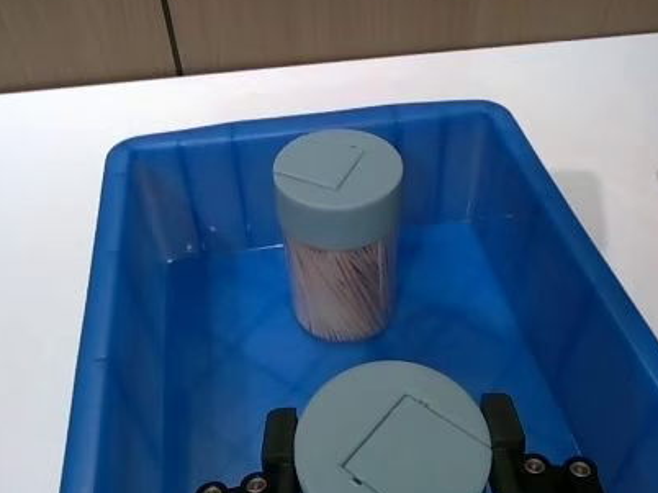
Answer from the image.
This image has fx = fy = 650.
Query: Okay, point (54, 135) versus the blue box at pixel (583, 275): which one's closer to the camera?
Result: the blue box at pixel (583, 275)
Query: Which is further off, point (311, 479) or point (560, 172)?
Result: point (560, 172)
Query: Need depth of point (92, 331) from the camera.
Result: about 20.4cm
Query: In this photo, does point (558, 300) lie less than 13cm from the point the shot was taken from? Reply YES or NO.
Result: NO
